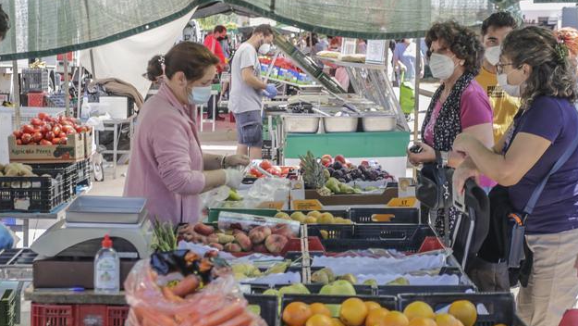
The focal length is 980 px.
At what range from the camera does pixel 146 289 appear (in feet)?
9.73

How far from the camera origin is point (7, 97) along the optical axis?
1713 cm

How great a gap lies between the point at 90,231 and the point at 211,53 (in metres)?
1.83

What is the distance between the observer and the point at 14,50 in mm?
6540

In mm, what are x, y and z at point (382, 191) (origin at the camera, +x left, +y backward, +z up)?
(-703, -7356, -212)

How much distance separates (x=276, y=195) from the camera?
22.1 ft

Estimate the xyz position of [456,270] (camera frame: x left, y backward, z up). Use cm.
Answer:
(-75, -433, -48)

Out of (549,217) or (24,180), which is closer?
(549,217)

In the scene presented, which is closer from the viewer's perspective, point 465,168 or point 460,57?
point 465,168

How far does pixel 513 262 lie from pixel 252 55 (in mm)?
8557

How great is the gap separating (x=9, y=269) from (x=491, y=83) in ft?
16.0

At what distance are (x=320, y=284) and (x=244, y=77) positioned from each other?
9.05 metres

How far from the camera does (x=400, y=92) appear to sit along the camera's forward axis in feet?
67.0

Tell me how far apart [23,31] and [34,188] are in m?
1.11

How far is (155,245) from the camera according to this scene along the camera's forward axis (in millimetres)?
4596

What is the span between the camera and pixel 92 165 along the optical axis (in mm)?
13267

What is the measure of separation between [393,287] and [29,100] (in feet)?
40.4

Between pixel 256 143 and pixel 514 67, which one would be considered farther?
pixel 256 143

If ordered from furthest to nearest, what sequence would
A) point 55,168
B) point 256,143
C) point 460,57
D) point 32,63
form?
point 32,63
point 256,143
point 55,168
point 460,57

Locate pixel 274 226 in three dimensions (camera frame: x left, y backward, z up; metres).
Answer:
(0.08, -5.29, -0.34)

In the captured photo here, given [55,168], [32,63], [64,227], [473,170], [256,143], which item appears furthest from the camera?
[32,63]

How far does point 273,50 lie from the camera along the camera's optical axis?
20.4 meters

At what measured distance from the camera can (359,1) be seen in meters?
7.21
